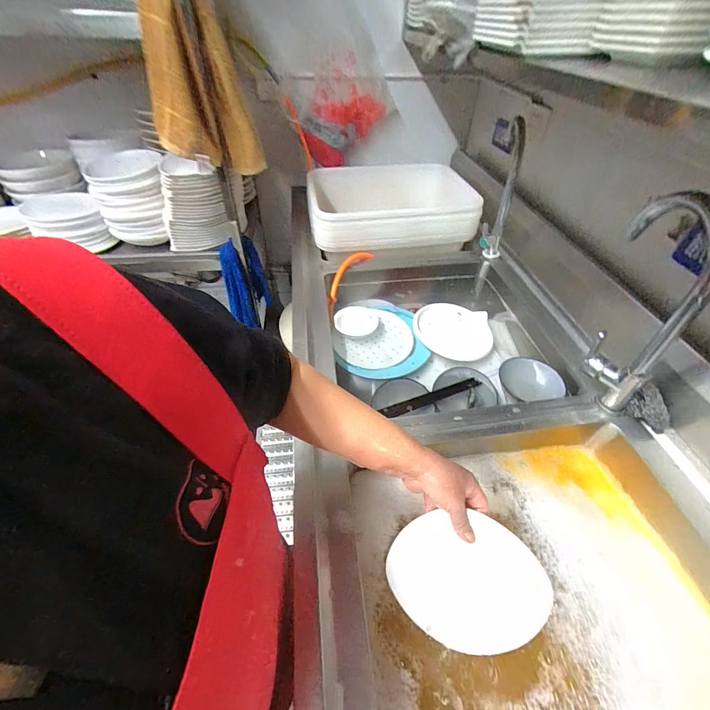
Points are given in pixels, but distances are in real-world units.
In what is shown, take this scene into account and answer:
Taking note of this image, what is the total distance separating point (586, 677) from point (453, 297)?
2.812ft

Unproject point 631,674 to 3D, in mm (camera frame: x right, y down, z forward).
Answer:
(367, 424, 439)

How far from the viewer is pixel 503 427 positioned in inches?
23.81

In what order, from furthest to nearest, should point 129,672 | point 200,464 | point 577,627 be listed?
point 577,627, point 200,464, point 129,672

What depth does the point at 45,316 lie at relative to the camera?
185 millimetres

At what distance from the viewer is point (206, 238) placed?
101.0 cm

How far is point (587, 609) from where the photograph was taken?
1.603ft

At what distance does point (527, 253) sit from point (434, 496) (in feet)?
3.070

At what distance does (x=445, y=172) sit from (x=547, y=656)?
1.340m

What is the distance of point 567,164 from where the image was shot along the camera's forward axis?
86.5 centimetres

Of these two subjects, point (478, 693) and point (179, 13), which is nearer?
point (478, 693)

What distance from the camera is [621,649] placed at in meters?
0.456

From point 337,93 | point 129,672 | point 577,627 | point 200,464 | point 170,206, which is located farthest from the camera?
point 337,93

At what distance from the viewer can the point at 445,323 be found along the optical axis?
879mm

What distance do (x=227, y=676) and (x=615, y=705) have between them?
0.513 m

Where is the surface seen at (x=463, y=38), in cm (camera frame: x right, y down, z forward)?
(22.3, -64.9, 67.6)

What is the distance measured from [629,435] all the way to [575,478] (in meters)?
0.124

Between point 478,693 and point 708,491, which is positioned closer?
point 478,693

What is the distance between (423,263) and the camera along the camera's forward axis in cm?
99.0

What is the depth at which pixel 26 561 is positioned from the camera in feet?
0.456

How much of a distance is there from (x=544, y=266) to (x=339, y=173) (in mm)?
803

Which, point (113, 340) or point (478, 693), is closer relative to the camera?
point (113, 340)

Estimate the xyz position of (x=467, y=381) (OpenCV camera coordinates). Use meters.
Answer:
(0.251, 0.059, 0.736)
